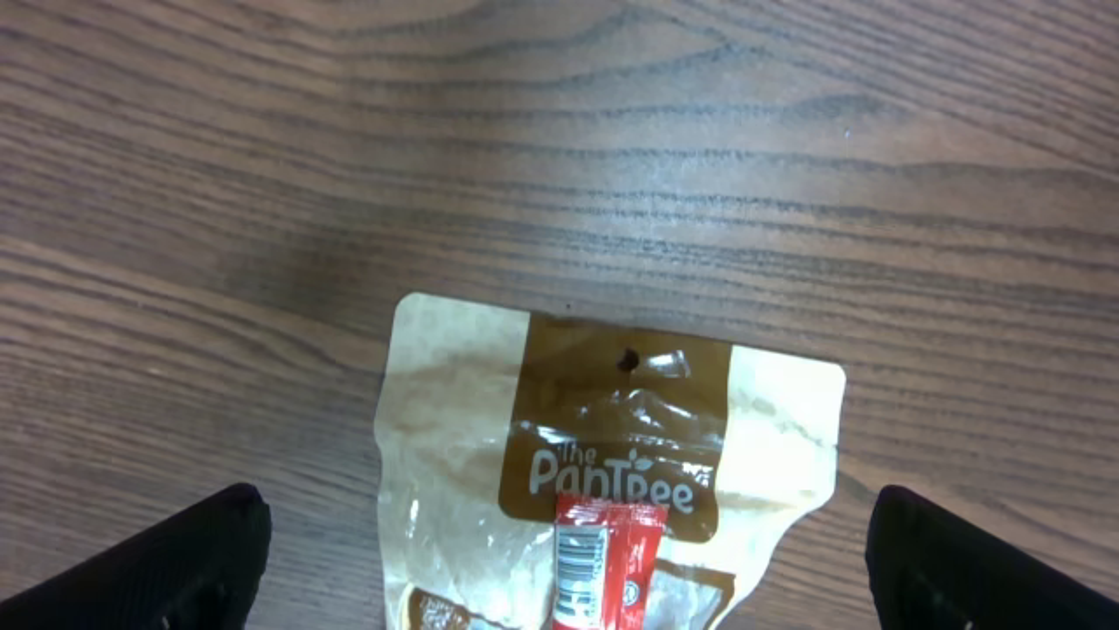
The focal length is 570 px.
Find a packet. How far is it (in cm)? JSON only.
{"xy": [537, 405], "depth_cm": 18.3}
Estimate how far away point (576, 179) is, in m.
0.183
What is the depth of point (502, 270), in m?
0.188
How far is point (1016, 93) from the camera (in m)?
0.186
